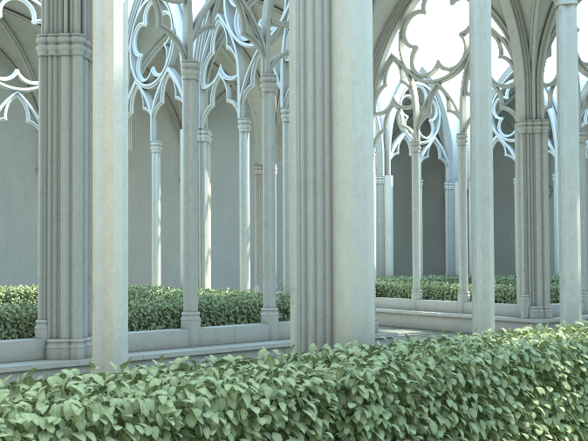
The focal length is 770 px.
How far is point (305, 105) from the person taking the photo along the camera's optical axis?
17.1 ft

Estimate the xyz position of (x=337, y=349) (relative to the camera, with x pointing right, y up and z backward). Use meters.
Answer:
(0.26, -0.79, -4.73)

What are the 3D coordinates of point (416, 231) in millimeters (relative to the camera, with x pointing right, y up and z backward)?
(2677, -241, -16992)

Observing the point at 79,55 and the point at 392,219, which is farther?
the point at 392,219

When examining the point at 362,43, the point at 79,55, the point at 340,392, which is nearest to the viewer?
the point at 340,392

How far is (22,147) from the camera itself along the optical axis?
21349mm

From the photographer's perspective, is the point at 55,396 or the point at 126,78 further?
the point at 126,78

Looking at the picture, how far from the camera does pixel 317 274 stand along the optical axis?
5.14m

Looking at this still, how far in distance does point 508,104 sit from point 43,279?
2352 cm

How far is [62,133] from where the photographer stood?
8785mm

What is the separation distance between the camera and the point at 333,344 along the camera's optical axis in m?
5.12

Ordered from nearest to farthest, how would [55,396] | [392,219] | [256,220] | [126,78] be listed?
1. [55,396]
2. [126,78]
3. [256,220]
4. [392,219]

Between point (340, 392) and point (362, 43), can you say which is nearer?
point (340, 392)

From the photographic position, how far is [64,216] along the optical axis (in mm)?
8729

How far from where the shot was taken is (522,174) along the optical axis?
1460cm

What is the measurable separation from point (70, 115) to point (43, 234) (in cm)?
139

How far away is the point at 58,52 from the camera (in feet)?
29.0

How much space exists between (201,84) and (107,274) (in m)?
11.4

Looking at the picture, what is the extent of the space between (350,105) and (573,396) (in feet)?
8.11

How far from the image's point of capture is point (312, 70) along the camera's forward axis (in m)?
5.21

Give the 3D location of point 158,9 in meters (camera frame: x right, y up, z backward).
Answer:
(-1.73, 2.70, -9.91)

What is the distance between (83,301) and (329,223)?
4.61 meters

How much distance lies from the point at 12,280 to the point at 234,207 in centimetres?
773
